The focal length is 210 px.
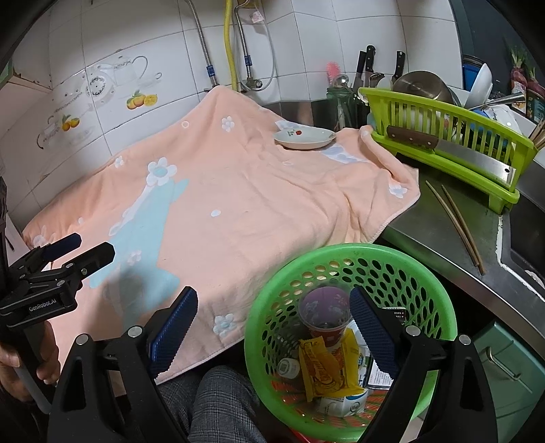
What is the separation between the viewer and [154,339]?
66 mm

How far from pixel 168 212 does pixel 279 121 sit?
18.21 inches

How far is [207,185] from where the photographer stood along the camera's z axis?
0.464m

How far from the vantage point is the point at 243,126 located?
55.6cm

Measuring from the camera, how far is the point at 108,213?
0.474 meters

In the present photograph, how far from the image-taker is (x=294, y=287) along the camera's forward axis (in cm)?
30.4

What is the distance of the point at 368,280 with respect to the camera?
320 mm

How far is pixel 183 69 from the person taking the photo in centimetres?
46.8

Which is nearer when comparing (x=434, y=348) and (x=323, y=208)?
(x=434, y=348)

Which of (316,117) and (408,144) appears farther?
(316,117)

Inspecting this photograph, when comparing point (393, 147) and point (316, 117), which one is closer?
point (393, 147)

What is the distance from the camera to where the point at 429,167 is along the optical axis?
0.394 meters

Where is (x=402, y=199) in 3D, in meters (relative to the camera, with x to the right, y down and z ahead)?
(0.225, -0.056, 0.310)

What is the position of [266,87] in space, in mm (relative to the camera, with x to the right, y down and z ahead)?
(-19, -550, 662)

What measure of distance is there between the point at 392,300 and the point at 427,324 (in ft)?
0.290

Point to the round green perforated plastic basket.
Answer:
(351, 272)

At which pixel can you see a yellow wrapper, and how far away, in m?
[323,364], 0.213 m

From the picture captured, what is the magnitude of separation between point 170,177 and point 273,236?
0.441 metres

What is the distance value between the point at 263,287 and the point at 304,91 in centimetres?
66.9
